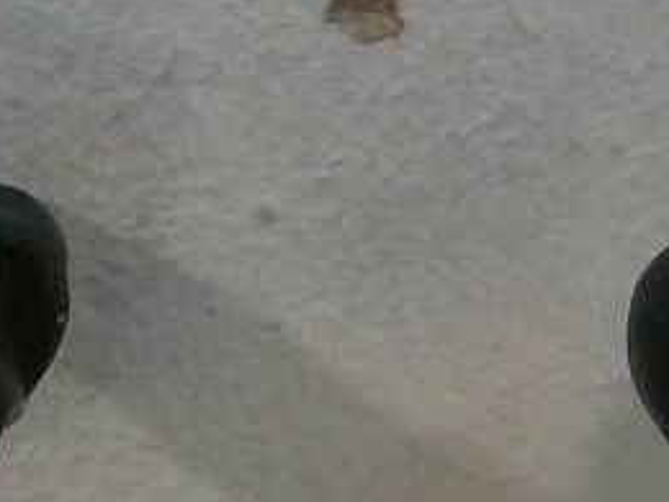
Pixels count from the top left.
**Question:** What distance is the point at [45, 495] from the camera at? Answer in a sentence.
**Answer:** It's 0.132 meters away.

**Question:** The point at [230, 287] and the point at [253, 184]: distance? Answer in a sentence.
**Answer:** My estimate is 0.014 meters.

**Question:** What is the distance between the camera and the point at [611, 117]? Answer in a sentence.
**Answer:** The point at [611, 117] sits about 0.130 meters away.

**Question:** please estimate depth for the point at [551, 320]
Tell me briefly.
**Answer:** Depth: 0.148 meters.

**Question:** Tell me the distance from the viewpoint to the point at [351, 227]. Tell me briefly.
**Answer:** Roughly 0.125 meters from the viewpoint.

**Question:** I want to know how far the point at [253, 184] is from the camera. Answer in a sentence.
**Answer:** It's roughly 0.116 meters from the lens.

